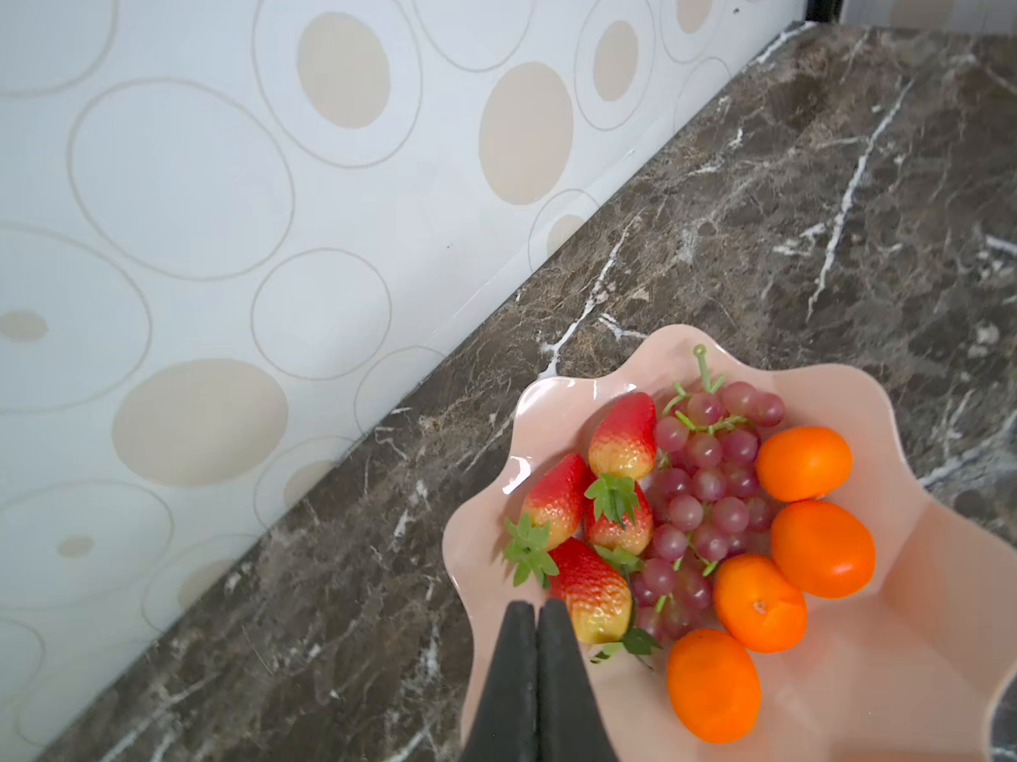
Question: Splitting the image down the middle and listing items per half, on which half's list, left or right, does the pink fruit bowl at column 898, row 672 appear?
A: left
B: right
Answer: B

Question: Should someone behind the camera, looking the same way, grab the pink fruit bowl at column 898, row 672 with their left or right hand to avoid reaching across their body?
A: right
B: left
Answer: A

